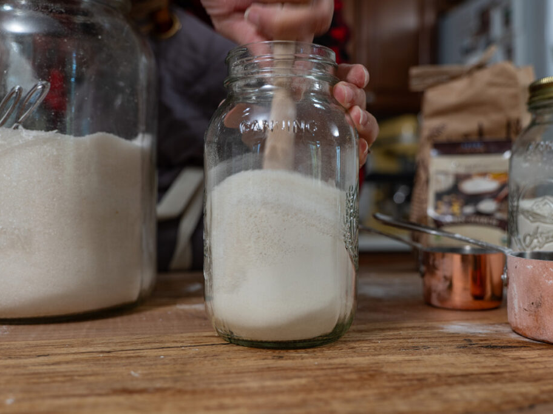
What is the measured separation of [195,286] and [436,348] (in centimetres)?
39

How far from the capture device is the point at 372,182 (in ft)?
8.38

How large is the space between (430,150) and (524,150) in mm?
359

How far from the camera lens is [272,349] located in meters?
0.42

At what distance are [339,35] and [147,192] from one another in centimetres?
48

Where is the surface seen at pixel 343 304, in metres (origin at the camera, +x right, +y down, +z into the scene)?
(0.06, 0.08, 0.43)

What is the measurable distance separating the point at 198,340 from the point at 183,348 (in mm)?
24

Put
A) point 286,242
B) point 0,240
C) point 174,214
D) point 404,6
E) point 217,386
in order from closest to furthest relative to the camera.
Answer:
1. point 217,386
2. point 286,242
3. point 0,240
4. point 174,214
5. point 404,6

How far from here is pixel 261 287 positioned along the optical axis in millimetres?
403

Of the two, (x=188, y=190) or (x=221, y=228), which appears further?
(x=188, y=190)

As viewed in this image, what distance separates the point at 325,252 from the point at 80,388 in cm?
20

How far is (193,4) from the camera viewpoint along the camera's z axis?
959 mm

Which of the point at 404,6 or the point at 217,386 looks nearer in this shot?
the point at 217,386

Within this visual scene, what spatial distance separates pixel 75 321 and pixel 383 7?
2.27 meters

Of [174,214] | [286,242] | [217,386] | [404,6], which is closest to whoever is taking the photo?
[217,386]

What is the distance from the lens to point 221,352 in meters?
0.41

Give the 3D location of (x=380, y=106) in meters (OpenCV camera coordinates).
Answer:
(0.51, -0.48, 2.48)

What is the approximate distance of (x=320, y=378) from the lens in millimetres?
351

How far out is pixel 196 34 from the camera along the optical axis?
0.92m

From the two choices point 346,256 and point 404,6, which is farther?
point 404,6

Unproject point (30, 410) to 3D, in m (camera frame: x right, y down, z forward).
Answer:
(-0.14, 0.12, 0.30)

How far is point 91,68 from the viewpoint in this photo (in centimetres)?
54

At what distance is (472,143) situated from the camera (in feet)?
2.96
